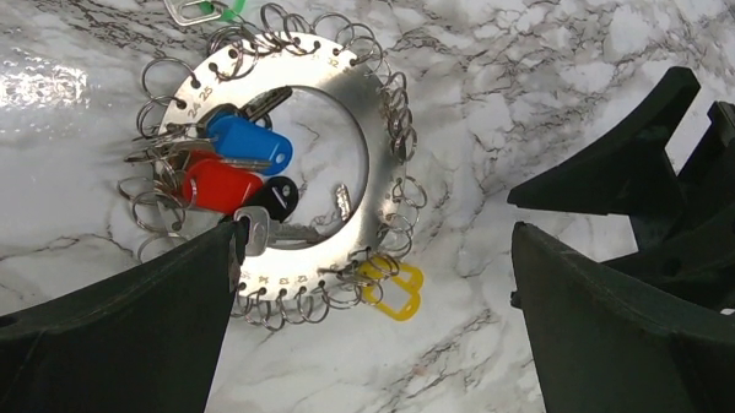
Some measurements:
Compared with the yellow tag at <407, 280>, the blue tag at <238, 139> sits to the left in the photo.
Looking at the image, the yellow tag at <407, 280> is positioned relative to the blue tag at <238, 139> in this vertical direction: down.
